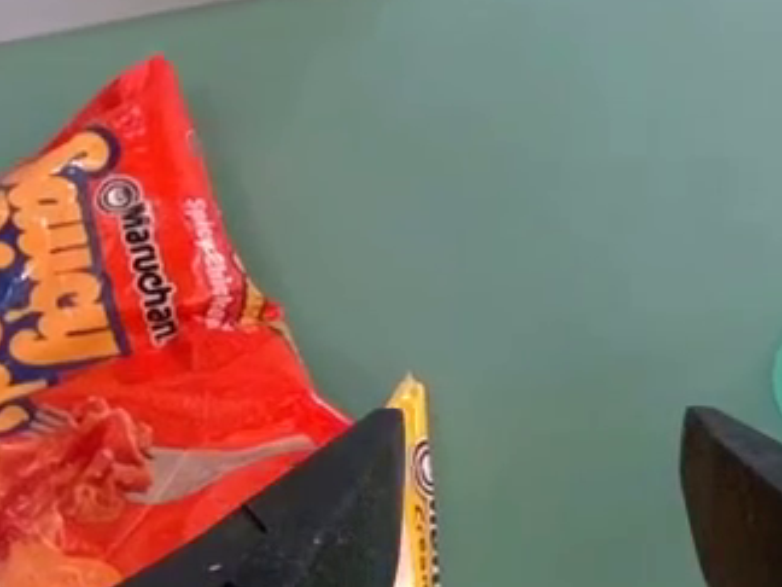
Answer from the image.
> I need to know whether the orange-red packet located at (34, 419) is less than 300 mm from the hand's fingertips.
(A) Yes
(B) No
(A) Yes
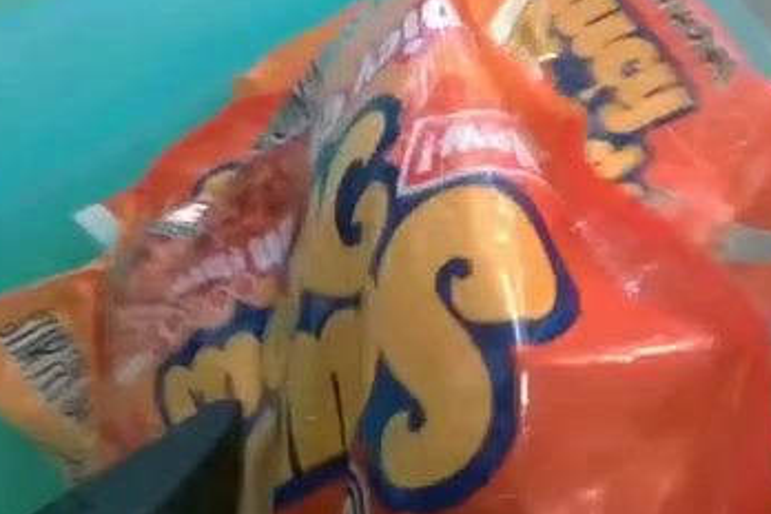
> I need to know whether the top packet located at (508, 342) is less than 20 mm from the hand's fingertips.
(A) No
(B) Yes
(A) No
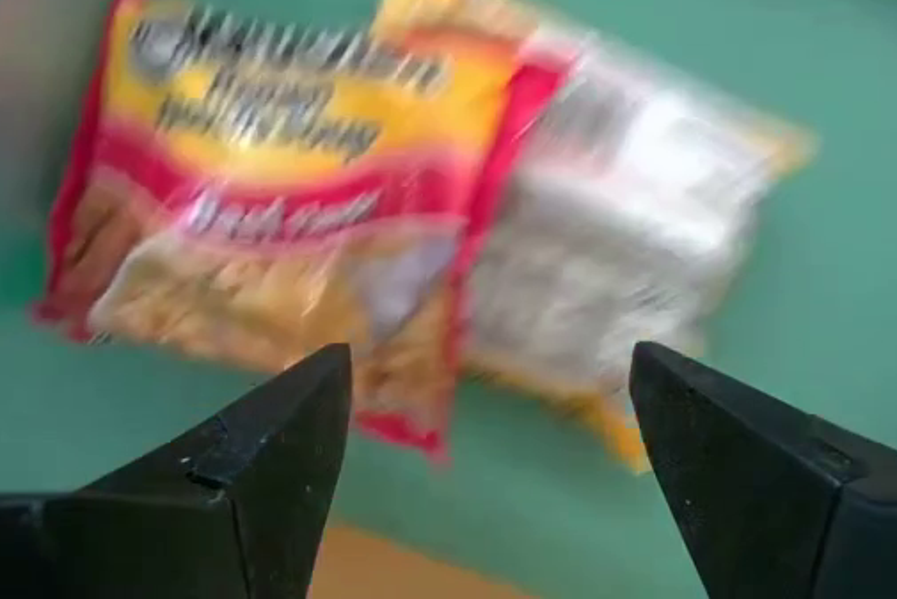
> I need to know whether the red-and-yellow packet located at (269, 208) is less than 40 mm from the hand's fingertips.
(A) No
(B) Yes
(A) No
